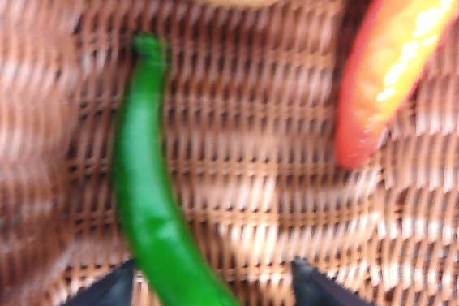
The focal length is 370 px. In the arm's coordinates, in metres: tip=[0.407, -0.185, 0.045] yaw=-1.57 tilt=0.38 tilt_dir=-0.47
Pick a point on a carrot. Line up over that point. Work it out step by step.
Carrot: pixel (386, 73)
Where the gripper would land: (213, 269)
Error right in the image ≈ 0.060 m
Error up in the image ≈ 0.070 m
Image right, in the arm's axes = (cos(yaw), sin(yaw)) = (cos(-1.57), sin(-1.57)) = (0.001, -1.000)
Image up, in the arm's axes = (-sin(yaw), cos(yaw)) = (1.000, 0.001)
Move = error right × image right + error up × image up = 0.060 × (0.001, -1.000) + 0.070 × (1.000, 0.001) = (0.070, -0.060) m
Target = tip + move = (0.407, -0.185) + (0.070, -0.060) = (0.477, -0.245) m
Distance to move = √(0.070² + (-0.060)²) = 0.092 m
Lined up to begin with (within 0.02 m)? 0.092 ≥ 0.02, so no
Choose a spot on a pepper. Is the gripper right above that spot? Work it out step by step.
Pepper: pixel (160, 244)
Where the gripper would land: (213, 269)
Error right in the image ≈ -0.019 m
Error up in the image ≈ 0.010 m
Image right, in the arm's axes = (cos(yaw), sin(yaw)) = (cos(-1.57), sin(-1.57)) = (0.001, -1.000)
Image up, in the arm's axes = (-sin(yaw), cos(yaw)) = (1.000, 0.001)
Move = error right × image right + error up × image up = -0.019 × (0.001, -1.000) + 0.010 × (1.000, 0.001) = (0.010, 0.019) m
Target = tip + move = (0.407, -0.185) + (0.010, 0.019) = (0.417, -0.166) m
Distance to move = √(0.010² + 0.019²) = 0.021 m
Lined up (within 0.02 m)? 0.021 ≥ 0.02, so no
